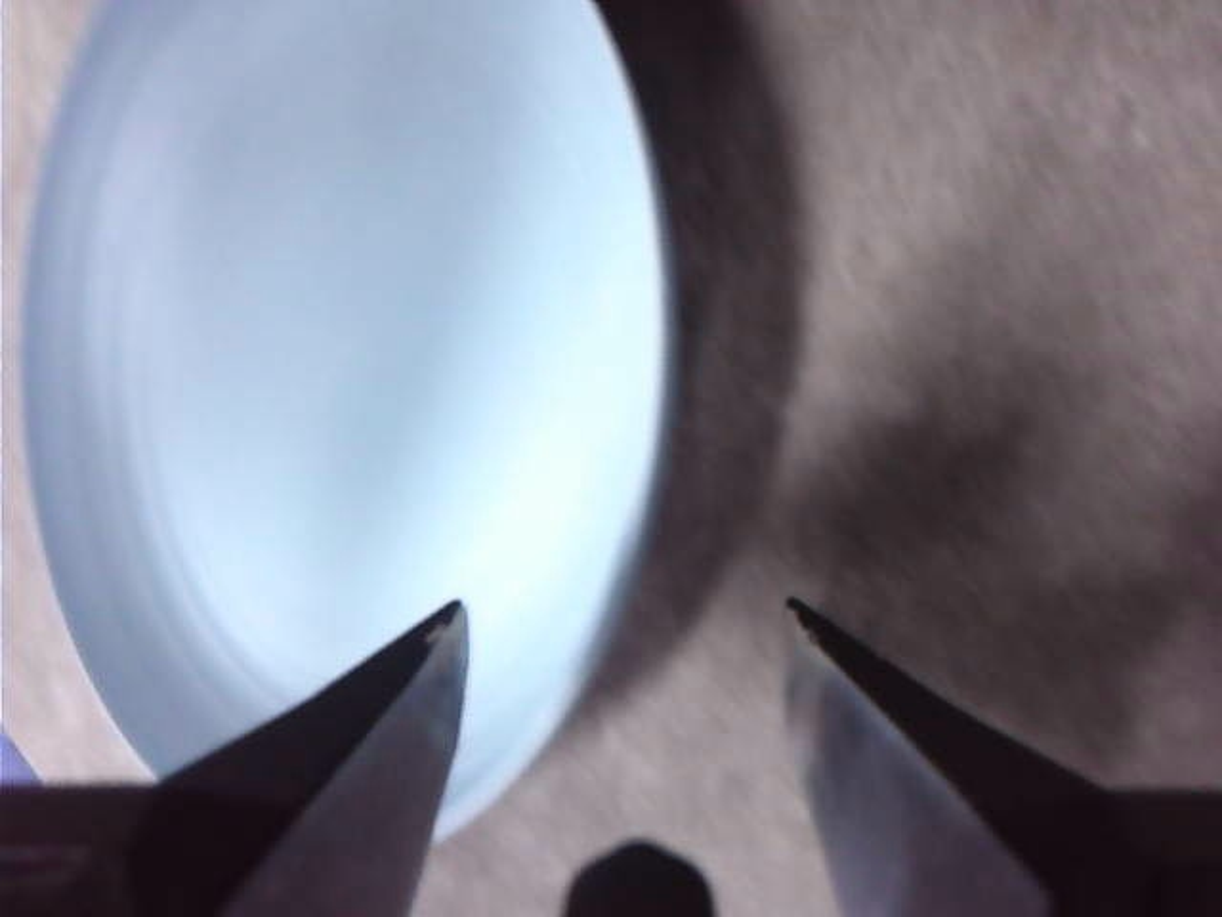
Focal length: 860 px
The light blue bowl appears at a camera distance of 20.4 cm.
